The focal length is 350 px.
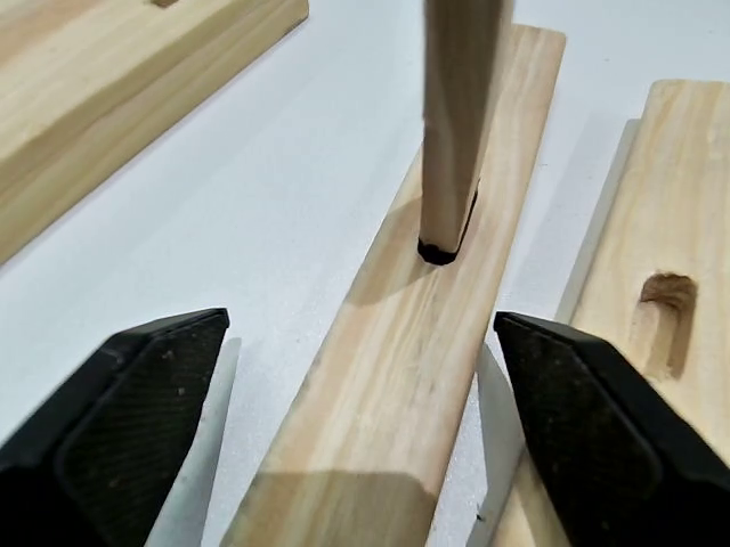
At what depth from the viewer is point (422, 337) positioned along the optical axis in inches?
3.59

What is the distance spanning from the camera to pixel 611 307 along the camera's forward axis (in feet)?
0.316

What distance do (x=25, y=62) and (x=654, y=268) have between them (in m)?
0.259

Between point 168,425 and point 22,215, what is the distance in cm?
12.4

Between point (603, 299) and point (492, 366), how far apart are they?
36 mm

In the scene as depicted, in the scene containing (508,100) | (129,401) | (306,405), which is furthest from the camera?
(508,100)

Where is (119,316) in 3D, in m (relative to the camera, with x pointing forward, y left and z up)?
(0.121, 0.085, -0.008)

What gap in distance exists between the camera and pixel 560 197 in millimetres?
137

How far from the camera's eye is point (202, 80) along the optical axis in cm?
16.9

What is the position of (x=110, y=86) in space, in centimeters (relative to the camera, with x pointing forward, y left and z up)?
(14.1, 10.4, 8.6)

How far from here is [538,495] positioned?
0.075m

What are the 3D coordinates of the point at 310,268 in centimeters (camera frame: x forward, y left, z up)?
(12.8, 2.0, 1.0)

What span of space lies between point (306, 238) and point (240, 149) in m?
0.059

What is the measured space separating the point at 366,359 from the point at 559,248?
0.087m

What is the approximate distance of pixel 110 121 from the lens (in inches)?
5.72

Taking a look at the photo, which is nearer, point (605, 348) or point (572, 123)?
point (605, 348)

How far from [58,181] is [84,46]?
0.223 feet

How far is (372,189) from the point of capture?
14.4 cm

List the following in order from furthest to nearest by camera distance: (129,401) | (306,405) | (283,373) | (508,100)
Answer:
(508,100)
(283,373)
(306,405)
(129,401)

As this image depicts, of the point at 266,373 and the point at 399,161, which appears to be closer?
the point at 266,373

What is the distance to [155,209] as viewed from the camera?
0.464ft

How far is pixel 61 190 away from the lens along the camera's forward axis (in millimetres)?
140
